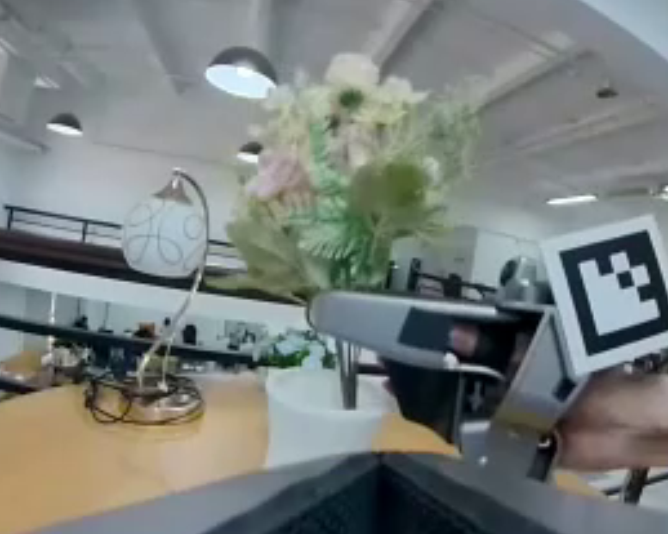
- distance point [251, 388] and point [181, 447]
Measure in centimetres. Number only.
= 28.7
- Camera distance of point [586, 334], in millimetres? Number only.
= 148
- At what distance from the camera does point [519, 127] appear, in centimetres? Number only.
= 480.2
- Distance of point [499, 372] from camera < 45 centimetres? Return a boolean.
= True
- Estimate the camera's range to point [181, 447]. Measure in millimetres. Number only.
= 516
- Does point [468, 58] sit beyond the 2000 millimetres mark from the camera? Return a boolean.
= True
